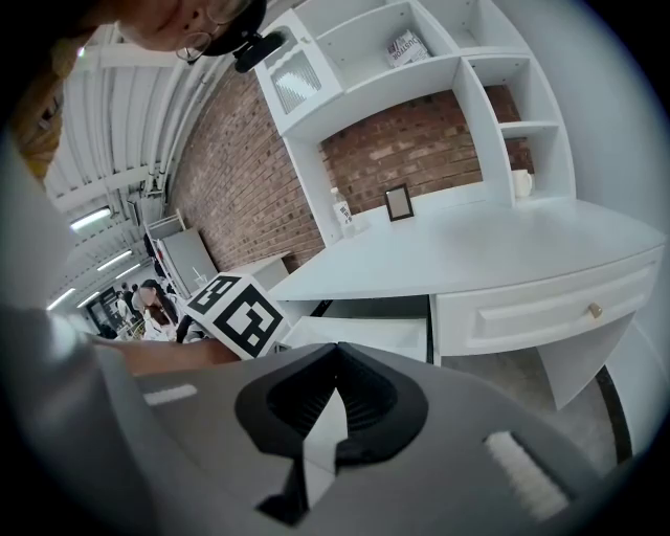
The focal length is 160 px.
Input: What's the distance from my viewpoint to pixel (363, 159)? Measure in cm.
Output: Approx. 70.0 cm
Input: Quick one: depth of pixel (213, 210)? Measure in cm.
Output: Approx. 144.9 cm
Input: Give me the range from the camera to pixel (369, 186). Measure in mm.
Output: Approx. 755 mm
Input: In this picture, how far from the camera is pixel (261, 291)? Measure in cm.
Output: Approx. 14.5 cm
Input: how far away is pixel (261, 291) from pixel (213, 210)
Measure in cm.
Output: Approx. 195.6 cm
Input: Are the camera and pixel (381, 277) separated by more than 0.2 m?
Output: Yes
